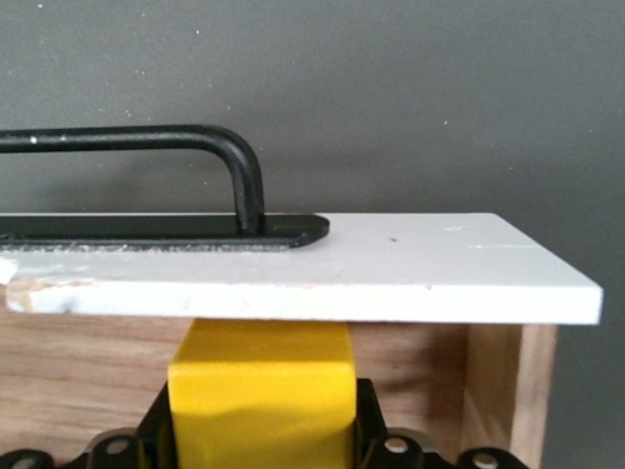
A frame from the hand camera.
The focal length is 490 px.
distance camera the point at (223, 53)
27.0 centimetres
Depth to the point at (496, 200), please.
28.9 centimetres
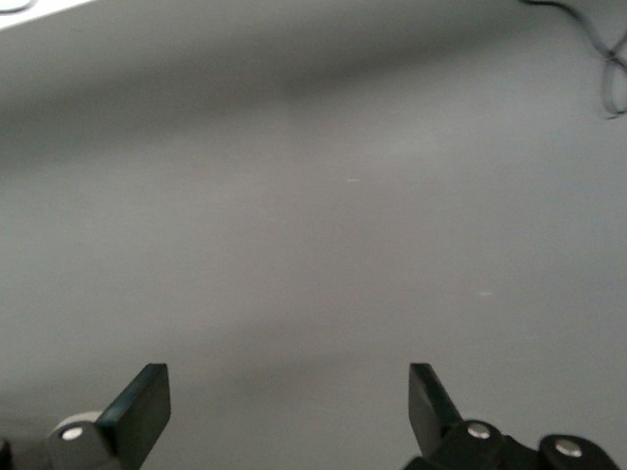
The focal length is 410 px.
distance camera the point at (151, 65)
53.9 centimetres
Depth to the point at (92, 31), please.
53.8 centimetres
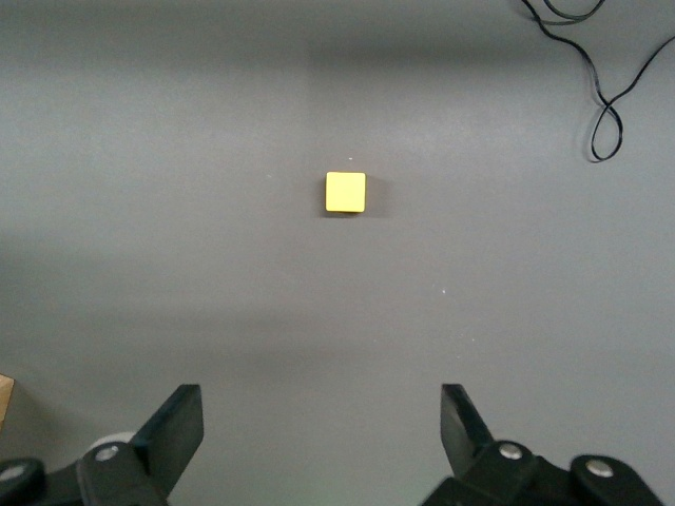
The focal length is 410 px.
distance camera the point at (645, 467)
61.9 centimetres
Depth to the point at (237, 432), please.
64.9 centimetres
